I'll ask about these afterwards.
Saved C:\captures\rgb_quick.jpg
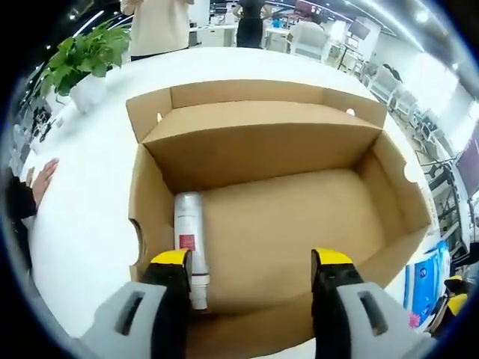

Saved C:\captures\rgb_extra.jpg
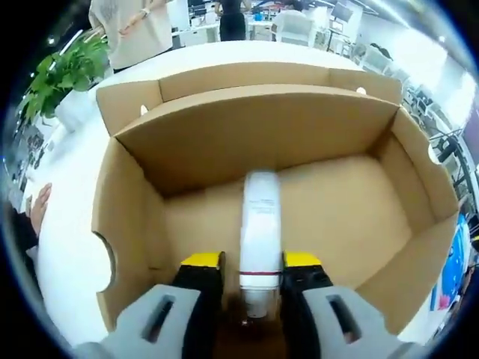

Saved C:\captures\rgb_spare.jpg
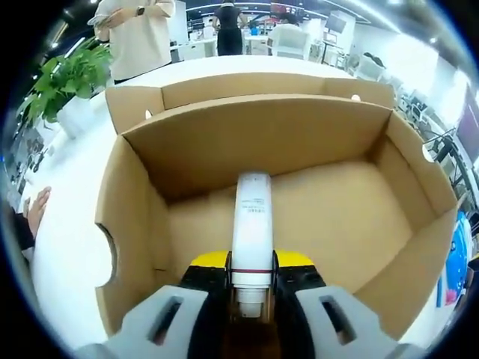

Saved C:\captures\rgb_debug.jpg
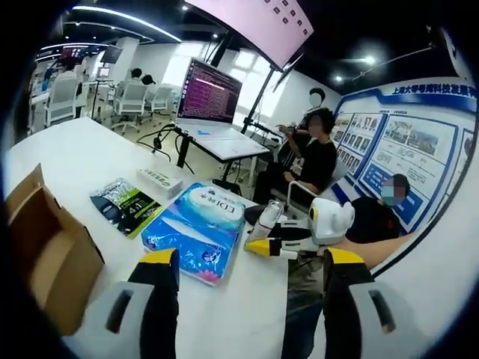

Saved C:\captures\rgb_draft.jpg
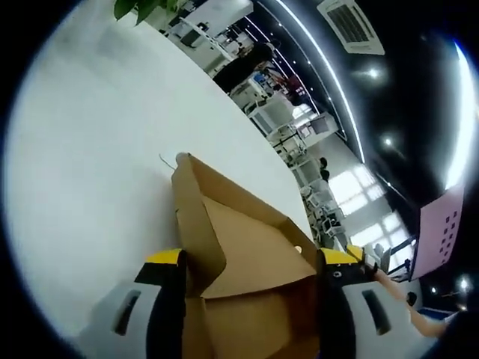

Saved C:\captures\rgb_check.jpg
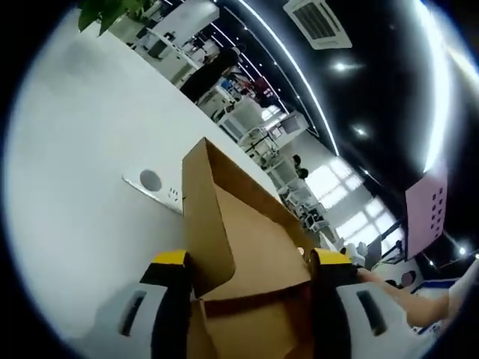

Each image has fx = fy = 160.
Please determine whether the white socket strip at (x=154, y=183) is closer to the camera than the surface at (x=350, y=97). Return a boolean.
True
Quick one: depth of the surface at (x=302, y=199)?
The camera is 3742 mm from the surface at (x=302, y=199).
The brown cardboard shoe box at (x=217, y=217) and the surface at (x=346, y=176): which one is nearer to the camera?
the brown cardboard shoe box at (x=217, y=217)
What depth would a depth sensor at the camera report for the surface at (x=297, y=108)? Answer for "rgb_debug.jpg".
The surface at (x=297, y=108) sits about 3723 mm away.
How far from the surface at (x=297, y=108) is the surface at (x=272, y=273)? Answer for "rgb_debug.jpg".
Around 4247 mm, point to point.
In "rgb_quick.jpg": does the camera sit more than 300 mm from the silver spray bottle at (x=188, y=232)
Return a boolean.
False
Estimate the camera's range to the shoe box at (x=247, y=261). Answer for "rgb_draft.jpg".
Looks like 157 mm.
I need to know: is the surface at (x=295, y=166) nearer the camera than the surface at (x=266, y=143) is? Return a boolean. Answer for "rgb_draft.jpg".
False
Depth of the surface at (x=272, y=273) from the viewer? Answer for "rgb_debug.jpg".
Maybe 273 mm.
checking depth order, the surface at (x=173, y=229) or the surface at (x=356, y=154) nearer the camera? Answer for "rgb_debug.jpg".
I'd say the surface at (x=173, y=229).
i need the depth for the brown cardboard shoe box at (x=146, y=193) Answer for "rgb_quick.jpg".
106 mm, roughly.
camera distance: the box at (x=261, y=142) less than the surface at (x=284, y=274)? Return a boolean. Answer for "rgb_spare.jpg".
False
